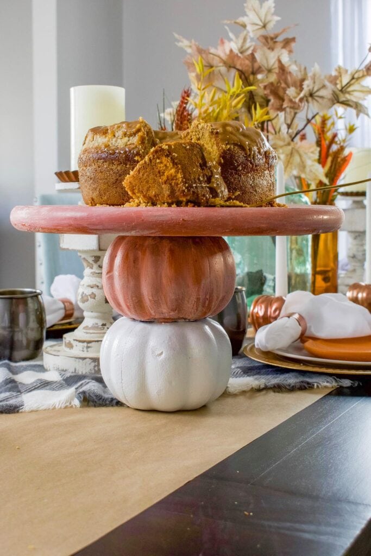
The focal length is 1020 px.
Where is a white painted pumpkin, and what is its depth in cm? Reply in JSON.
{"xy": [165, 364], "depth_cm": 117.0}
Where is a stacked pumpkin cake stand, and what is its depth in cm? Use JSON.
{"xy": [170, 290], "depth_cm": 118.0}
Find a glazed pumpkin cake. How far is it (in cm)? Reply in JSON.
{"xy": [177, 165], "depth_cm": 112.2}
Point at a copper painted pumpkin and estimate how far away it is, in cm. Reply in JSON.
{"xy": [168, 277], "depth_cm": 117.9}
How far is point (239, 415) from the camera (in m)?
1.186
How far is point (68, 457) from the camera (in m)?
1.046
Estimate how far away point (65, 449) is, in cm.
106.7
